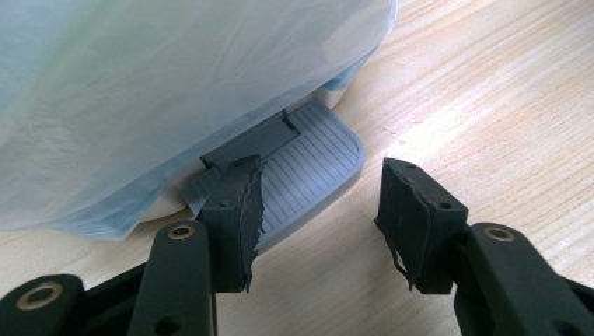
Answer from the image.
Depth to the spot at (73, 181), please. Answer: Roughly 71 millimeters.
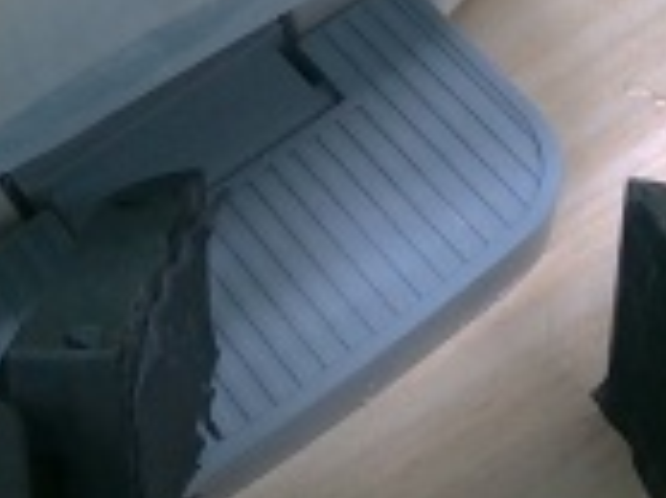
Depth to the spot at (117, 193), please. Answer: Roughly 100 millimeters.
